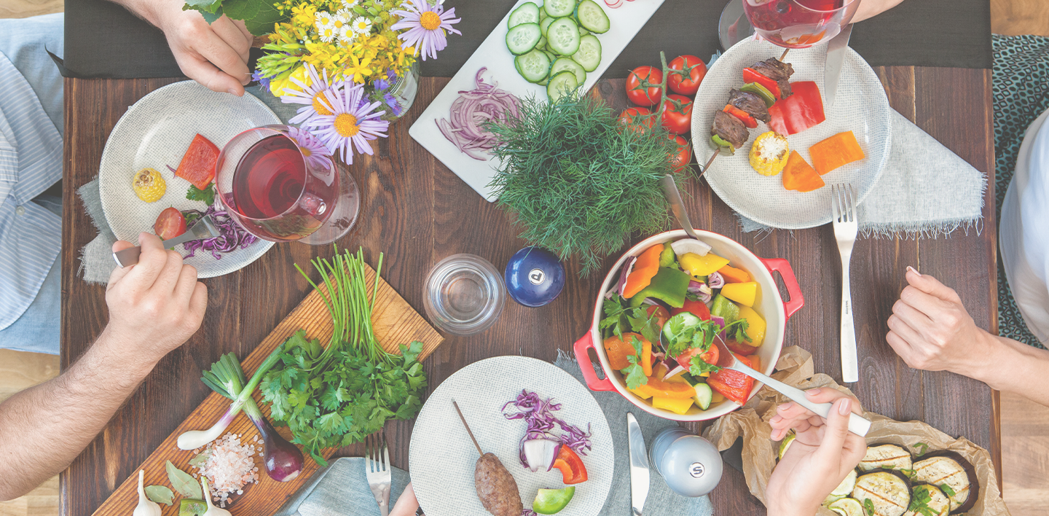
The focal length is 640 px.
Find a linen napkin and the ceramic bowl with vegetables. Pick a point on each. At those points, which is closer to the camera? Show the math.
Linen napkin: pixel (917, 189), depth ≈ 69.2 cm
Ceramic bowl with vegetables: pixel (686, 324), depth ≈ 58.9 cm
Compare the depths: 58.9 < 69.2
Closer: ceramic bowl with vegetables
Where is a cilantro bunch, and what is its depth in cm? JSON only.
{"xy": [342, 367], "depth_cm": 63.8}
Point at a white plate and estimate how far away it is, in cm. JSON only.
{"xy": [841, 116], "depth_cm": 68.2}
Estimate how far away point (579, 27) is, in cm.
67.1
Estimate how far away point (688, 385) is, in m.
0.61
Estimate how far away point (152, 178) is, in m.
0.65
